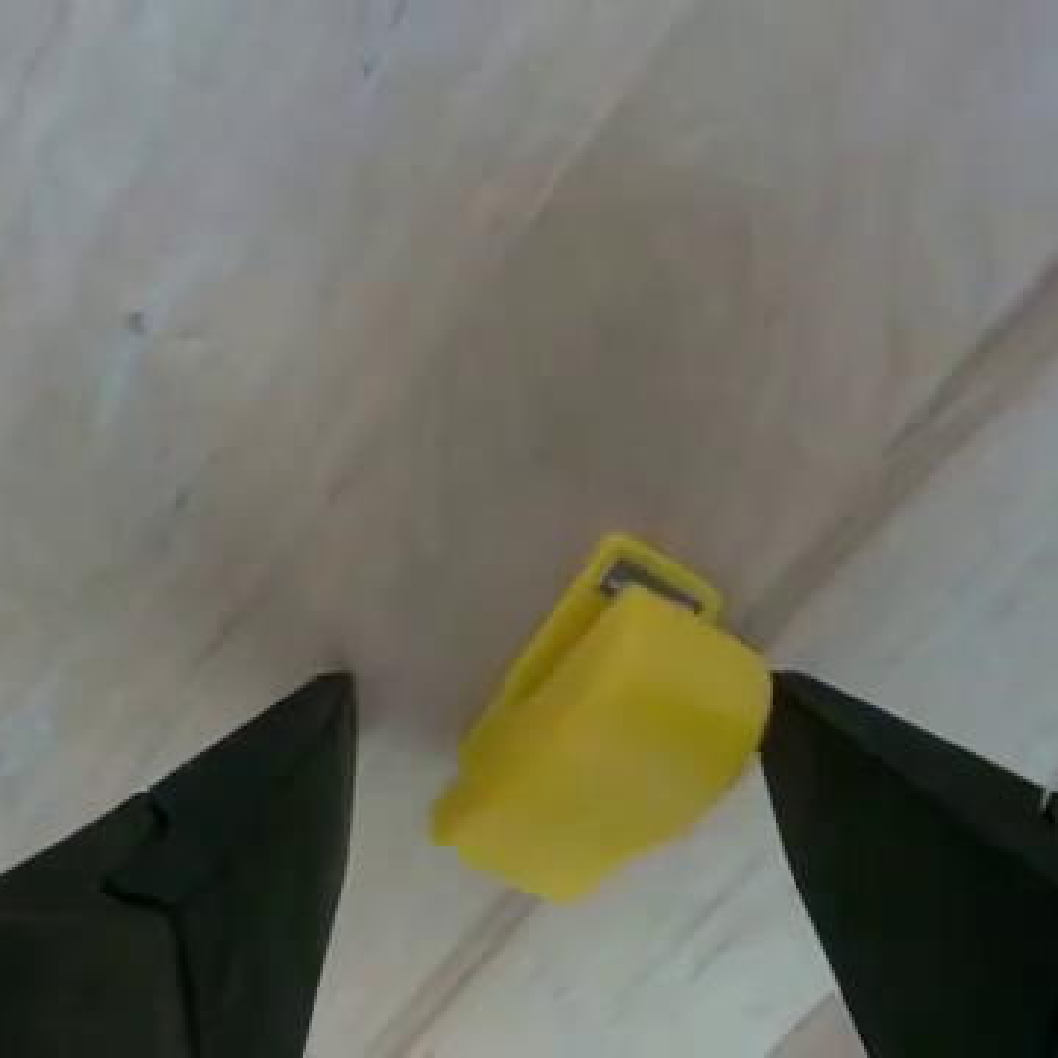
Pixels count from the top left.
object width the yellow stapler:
2.7 cm
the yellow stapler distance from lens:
9.7 cm
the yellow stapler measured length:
4.2 cm
